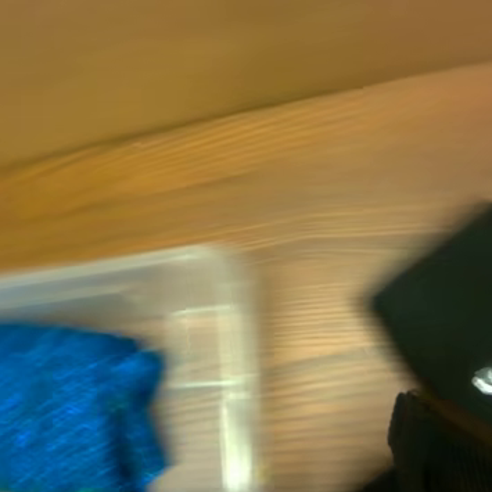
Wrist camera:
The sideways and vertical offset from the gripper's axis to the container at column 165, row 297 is 1.8 cm to the left and 16.0 cm down.
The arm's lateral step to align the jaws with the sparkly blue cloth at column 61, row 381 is 10.6 cm to the left.
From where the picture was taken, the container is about 44.8 cm away.
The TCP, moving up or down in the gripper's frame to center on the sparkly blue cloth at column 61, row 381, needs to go 19.8 cm down.
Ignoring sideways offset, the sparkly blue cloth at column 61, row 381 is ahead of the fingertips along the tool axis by 23.5 cm.
